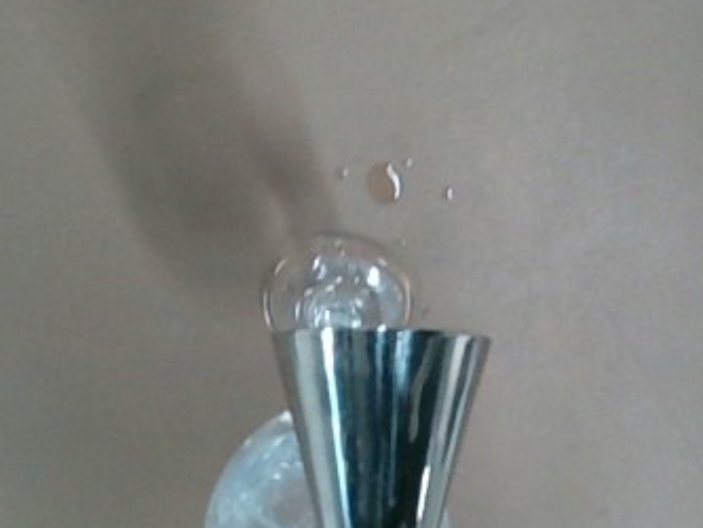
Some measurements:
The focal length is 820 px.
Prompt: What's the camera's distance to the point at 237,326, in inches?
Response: 15.2 in

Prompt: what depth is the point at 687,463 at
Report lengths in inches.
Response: 16.8 in

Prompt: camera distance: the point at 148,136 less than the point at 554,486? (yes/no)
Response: Yes

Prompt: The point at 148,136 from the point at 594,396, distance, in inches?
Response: 9.6 in

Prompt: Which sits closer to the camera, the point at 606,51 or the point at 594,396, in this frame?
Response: The point at 606,51

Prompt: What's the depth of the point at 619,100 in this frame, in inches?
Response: 13.1 in

